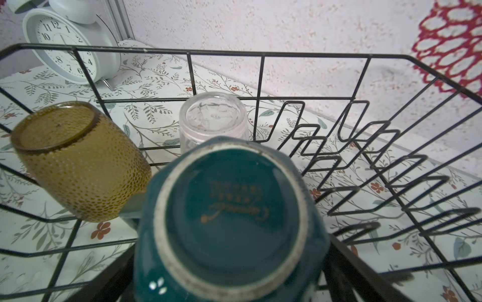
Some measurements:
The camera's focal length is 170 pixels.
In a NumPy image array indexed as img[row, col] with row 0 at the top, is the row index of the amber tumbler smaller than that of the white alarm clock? no
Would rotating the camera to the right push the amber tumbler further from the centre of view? yes
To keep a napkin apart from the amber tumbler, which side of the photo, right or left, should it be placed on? right
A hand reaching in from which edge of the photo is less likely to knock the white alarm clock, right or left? right
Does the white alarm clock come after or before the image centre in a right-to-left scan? after
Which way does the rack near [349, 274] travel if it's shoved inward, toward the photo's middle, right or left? left
